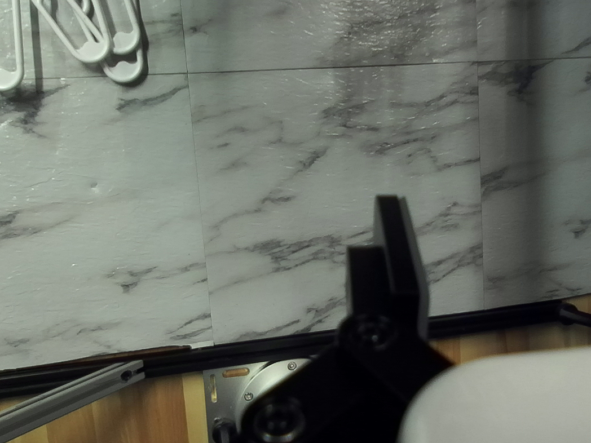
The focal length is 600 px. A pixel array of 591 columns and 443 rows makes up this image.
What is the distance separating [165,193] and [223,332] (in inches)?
6.22

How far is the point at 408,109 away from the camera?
639 mm

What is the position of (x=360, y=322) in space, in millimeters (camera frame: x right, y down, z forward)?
(11, 18, 105)

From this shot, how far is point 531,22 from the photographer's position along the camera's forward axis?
0.653 m

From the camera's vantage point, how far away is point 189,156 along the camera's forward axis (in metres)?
0.604

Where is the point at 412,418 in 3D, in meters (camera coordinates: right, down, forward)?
(0.015, 0.025, 0.076)

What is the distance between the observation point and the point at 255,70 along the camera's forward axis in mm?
605

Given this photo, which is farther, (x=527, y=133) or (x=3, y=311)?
(x=527, y=133)

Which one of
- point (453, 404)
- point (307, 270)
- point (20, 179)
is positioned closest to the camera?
point (453, 404)

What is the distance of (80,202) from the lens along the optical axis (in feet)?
1.938

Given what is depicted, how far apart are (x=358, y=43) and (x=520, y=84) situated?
0.193 meters

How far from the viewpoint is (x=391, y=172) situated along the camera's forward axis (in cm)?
64.5

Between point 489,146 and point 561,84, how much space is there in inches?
4.45

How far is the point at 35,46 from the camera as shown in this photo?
1.856 feet

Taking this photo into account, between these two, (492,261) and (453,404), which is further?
(492,261)

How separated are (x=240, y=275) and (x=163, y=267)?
0.079 meters

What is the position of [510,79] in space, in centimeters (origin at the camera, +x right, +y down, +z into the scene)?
(24.0, -15.8, 65.7)

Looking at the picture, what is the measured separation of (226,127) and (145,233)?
13.4 centimetres

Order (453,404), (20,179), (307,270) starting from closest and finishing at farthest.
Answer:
(453,404) → (20,179) → (307,270)

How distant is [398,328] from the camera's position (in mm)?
102

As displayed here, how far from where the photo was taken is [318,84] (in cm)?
61.8

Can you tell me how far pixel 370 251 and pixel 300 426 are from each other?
0.051 metres
